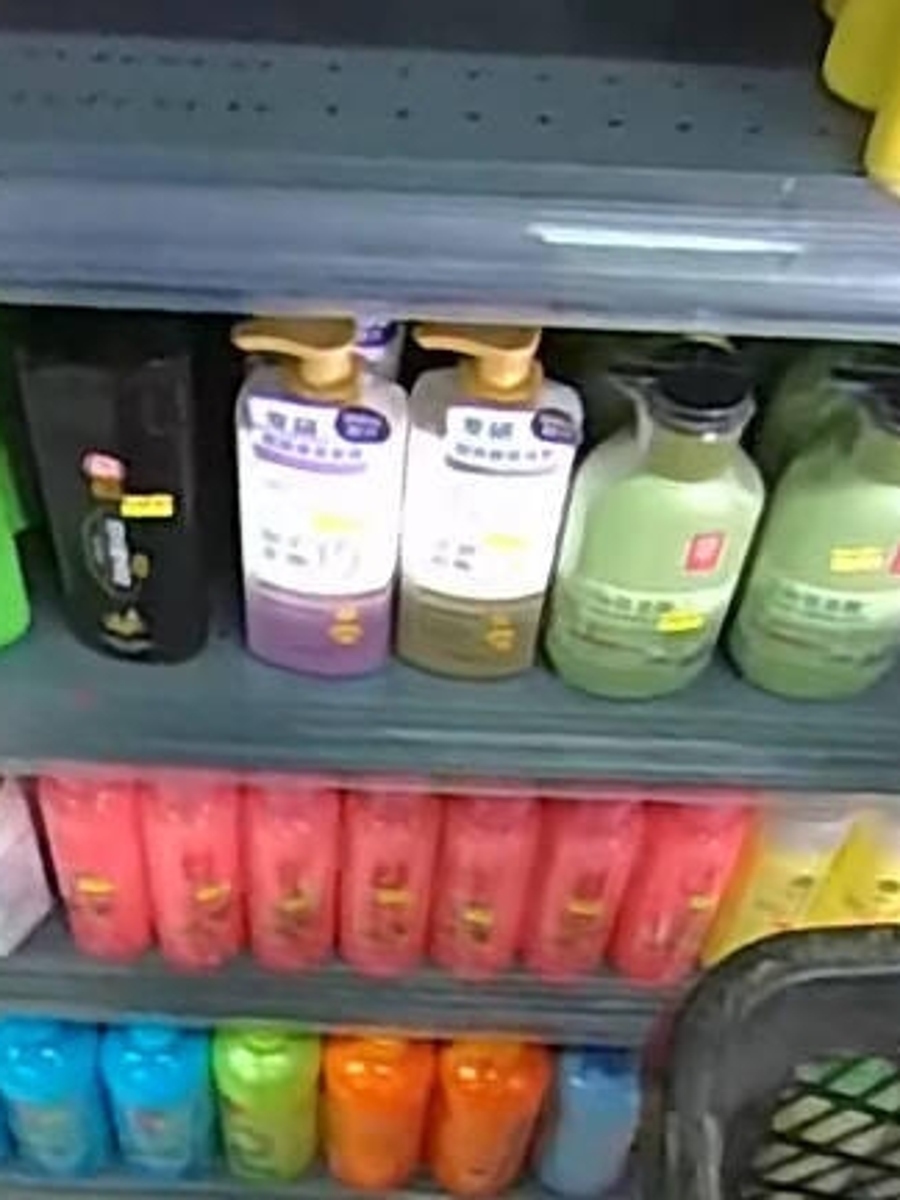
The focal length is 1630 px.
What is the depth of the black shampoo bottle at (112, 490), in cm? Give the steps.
Edge pixels: (112, 320), (149, 662)
Physical span ≈ 15.9 cm
Span in the image = √((149 - 112)² + (662 - 320)²) = 344 px
Depth = focal length × physical span / span in the image = 1630 × 15.9 / 344 = 75.3 cm
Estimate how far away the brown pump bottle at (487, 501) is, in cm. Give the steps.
Edge pixels: (503, 326), (478, 678)
Physical span ≈ 16.2 cm
Span in the image = √((503 - 478)² + (678 - 326)²) = 353 px
Depth = focal length × physical span / span in the image = 1630 × 16.2 / 353 = 74.8 cm
